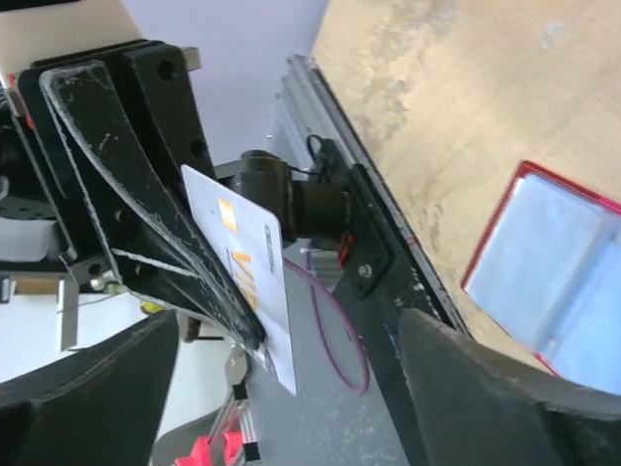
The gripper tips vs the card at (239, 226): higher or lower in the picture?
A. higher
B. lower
B. lower
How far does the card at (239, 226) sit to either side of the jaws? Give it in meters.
left by 0.016 m
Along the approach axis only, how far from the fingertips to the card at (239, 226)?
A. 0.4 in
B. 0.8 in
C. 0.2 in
B. 0.8 in
